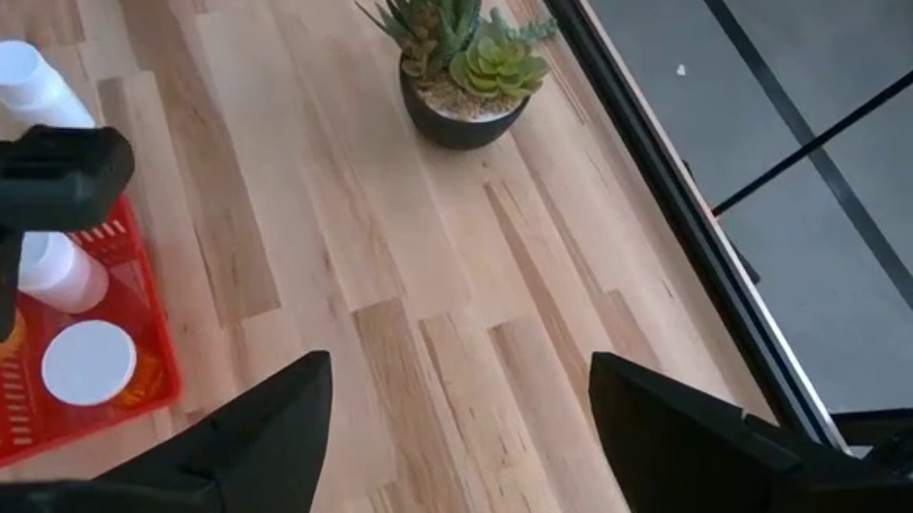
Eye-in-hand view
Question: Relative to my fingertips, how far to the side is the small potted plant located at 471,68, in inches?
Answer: right 1.0

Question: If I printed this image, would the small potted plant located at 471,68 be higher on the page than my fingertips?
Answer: yes

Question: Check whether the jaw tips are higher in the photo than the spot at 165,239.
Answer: no

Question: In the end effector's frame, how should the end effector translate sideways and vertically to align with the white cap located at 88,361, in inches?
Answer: left 7.4, down 3.1

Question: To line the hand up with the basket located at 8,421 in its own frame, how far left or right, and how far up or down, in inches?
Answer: left 9.9, down 4.8

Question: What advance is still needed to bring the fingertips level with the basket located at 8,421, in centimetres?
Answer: 15.1

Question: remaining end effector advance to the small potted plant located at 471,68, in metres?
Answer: 0.294

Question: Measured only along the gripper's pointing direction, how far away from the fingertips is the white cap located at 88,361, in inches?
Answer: 5.6

